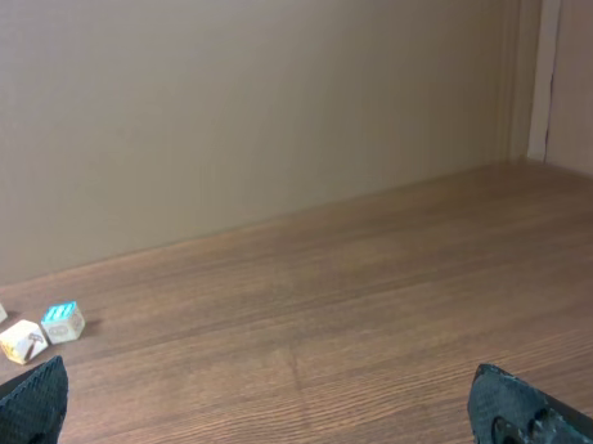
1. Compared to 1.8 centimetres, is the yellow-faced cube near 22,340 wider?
yes
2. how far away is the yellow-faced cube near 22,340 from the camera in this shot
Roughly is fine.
about 42 centimetres
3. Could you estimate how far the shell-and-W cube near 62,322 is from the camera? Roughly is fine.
about 44 centimetres
